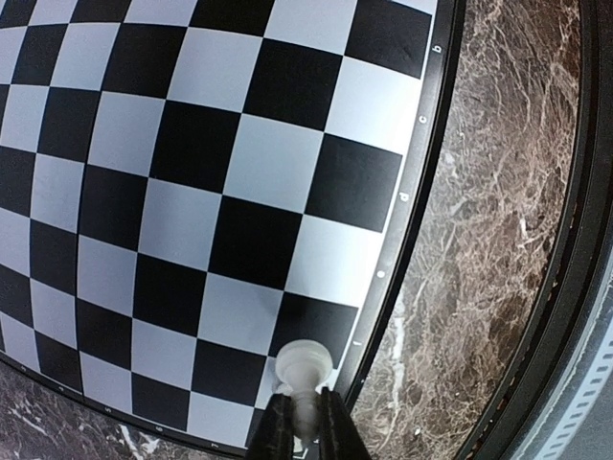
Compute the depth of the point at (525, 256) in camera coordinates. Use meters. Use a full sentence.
The range from the camera to the point at (525, 256) is 0.144 meters.
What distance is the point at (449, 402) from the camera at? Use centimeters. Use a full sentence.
In camera coordinates, the point at (449, 402) has a depth of 16.1 centimeters.
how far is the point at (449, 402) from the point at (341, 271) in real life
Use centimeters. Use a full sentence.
In the real scene, the point at (341, 271) and the point at (449, 402) are separated by 11.6 centimeters, point to point.
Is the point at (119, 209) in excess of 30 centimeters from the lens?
No.
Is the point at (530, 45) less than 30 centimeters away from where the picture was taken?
Yes.
